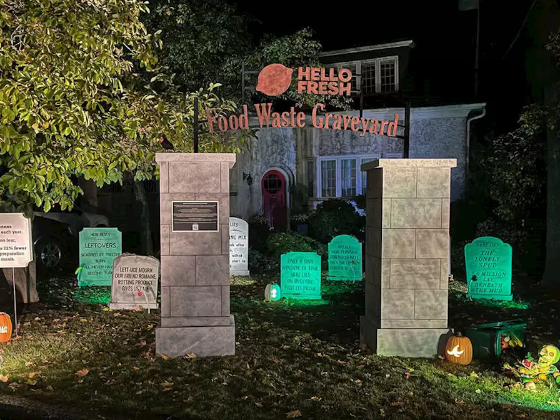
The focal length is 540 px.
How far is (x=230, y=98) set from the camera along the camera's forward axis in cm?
1558

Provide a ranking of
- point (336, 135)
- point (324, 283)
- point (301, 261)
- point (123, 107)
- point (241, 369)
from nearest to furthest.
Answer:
point (241, 369) < point (123, 107) < point (301, 261) < point (324, 283) < point (336, 135)

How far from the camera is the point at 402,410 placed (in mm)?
5055

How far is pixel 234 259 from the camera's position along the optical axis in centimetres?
1327

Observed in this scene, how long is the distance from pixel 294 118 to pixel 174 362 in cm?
367

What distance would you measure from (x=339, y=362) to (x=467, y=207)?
499 inches

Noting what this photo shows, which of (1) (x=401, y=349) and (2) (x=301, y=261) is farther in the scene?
(2) (x=301, y=261)

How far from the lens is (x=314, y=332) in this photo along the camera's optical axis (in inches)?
315

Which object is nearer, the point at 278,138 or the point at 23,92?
the point at 23,92

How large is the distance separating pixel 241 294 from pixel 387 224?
5212mm

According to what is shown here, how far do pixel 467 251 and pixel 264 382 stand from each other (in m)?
6.72

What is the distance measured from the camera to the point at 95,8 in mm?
7017

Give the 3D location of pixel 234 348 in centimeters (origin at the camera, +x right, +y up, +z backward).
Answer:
(-57, -170, -663)

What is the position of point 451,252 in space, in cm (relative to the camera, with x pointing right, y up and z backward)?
(460, -115, -1488)

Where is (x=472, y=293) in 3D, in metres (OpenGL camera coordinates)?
(3.78, -1.64, -10.93)

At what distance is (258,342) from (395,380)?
2125 mm

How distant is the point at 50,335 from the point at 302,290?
192 inches

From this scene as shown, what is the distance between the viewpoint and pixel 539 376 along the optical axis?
574 centimetres

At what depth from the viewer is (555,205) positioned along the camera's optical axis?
1233 centimetres

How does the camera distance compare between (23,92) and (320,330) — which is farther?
(320,330)

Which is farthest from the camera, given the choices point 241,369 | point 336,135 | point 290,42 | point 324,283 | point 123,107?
point 336,135

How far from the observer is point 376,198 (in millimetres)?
6837

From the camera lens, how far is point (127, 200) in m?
23.7
